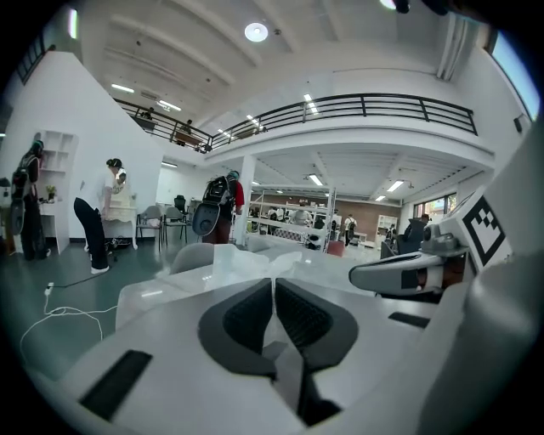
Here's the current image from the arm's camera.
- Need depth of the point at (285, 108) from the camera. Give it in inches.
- 102.4 inches.
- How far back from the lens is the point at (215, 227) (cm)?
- 142.2 centimeters.
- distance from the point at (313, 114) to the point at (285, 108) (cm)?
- 80.1 centimeters.
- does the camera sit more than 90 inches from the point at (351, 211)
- Yes.
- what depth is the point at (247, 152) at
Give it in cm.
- 299.5 centimeters.
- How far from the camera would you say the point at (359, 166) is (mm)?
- 2942 millimeters.
